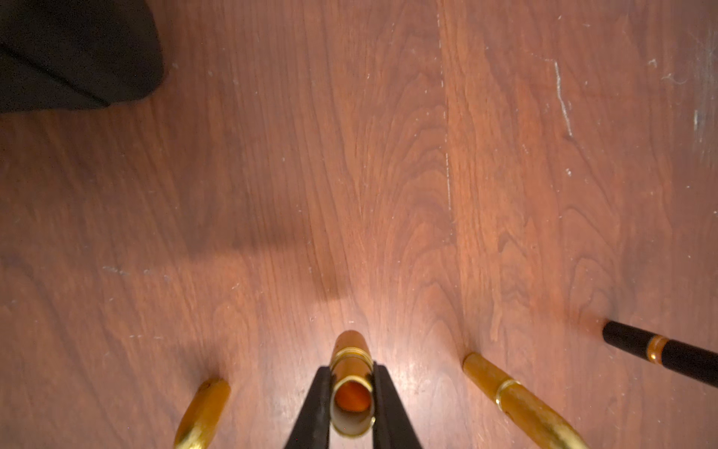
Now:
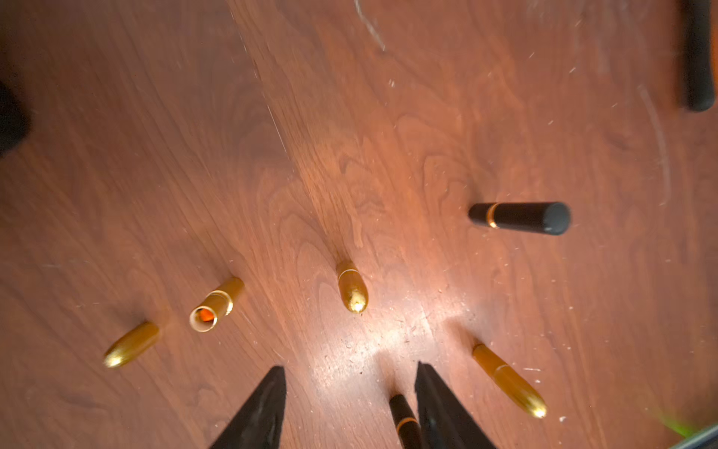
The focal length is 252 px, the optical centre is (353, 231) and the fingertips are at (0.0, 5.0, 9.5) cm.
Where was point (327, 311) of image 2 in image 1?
[440, 411]
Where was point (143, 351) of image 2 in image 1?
[214, 432]
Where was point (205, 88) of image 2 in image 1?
[387, 110]
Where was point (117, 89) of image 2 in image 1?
[288, 75]
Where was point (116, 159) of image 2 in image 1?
[256, 156]
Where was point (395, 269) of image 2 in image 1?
[521, 374]
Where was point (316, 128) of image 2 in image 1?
[487, 193]
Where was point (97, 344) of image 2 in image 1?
[137, 397]
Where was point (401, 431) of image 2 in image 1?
out of view
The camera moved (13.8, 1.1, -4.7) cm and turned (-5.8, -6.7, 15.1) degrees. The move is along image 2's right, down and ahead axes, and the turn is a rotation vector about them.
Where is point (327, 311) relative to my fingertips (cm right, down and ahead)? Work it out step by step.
Match in image 1: (440, 411)
Lens distortion: small
Corrected for the turn = (440, 411) rotated by (5.8, 6.7, -15.1) degrees = (509, 352)
Disparity in x = 509 - 327 = 182 px
Pixels from centre = 509 - 353 = 156 px
Depth = (focal length * move right - pixels from centre * move ahead) / disparity = (252 * 13.8 - 156 * (-4.7)) / 182 = (3477.6 - (-733.2)) / 182 = 4210.8 / 182 = 23.1 cm
Right of the camera ≈ -2.4 cm
Down from the camera ≈ 6.9 cm
Offset = (right, down, depth) - fingertips = (-2.4, 6.9, 23.1) - (0.0, 5.0, 9.5) = (-2.4, 1.9, 13.6) cm
Is that point where the fingertips would close? no
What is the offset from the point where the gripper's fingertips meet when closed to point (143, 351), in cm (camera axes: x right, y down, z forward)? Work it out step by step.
Match in image 1: (214, 432)
Lens distortion: small
Corrected for the turn = (214, 432) rotated by (5.8, 6.7, -15.1) degrees = (305, 408)
Disparity in x = 305 - 143 = 162 px
Pixels from centre = 305 - 353 = -48 px
Depth = (focal length * move right - pixels from centre * move ahead) / disparity = (252 * 13.8 - (-48) * (-4.7)) / 162 = (3477.6 - 225.6) / 162 = 3252 / 162 = 20.1 cm
Right of the camera ≈ -16.8 cm
Down from the camera ≈ 9.0 cm
Offset = (right, down, depth) - fingertips = (-16.8, 9.0, 20.1) - (0.0, 5.0, 9.5) = (-16.8, 4.0, 10.6) cm
Is that point where the fingertips would close? no
